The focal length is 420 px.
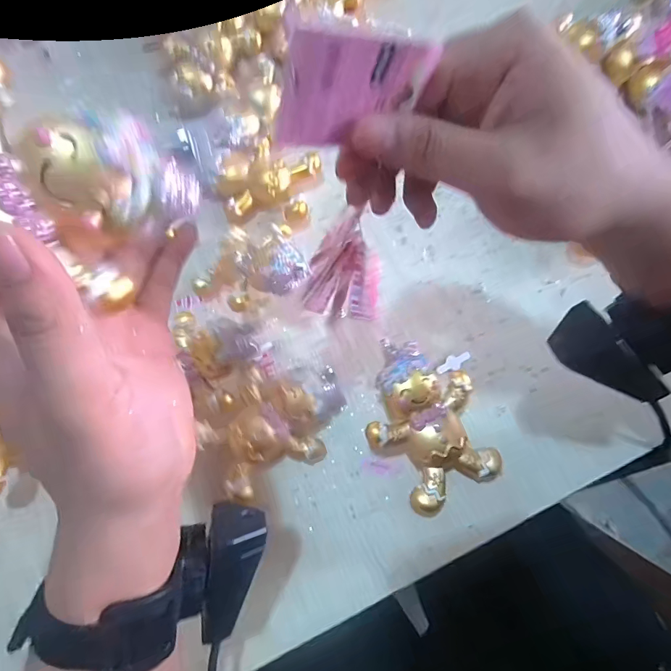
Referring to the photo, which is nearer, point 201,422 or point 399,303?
point 201,422

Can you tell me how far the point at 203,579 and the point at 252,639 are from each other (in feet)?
0.366

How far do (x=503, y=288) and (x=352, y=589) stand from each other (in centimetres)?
27.0

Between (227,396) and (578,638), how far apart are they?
0.388 metres

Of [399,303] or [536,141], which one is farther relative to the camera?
[399,303]

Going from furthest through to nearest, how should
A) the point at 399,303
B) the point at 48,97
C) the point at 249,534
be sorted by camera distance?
the point at 48,97
the point at 399,303
the point at 249,534

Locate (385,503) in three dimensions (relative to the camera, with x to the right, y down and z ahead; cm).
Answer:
(3.8, 12.7, 32.0)

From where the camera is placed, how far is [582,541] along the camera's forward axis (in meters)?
0.409

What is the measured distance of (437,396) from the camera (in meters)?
0.306

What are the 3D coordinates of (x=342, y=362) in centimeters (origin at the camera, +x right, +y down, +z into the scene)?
(0.6, 2.3, 36.0)

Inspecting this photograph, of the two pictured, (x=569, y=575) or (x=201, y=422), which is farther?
(x=569, y=575)

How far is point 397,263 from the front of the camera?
1.269ft

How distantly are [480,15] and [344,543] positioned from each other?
56.9 cm

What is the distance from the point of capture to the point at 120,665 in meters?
0.180

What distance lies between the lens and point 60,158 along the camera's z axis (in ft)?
0.432

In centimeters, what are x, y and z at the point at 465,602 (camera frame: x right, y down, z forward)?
(13.4, 27.4, 43.4)

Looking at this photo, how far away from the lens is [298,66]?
14.4 cm

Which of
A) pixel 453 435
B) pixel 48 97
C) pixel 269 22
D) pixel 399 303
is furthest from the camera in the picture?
pixel 48 97

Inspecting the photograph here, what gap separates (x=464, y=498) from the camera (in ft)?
1.042

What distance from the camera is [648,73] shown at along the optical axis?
41.6 centimetres

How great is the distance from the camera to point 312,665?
399 millimetres

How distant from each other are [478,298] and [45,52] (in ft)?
1.852

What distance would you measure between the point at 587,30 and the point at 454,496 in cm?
45.7
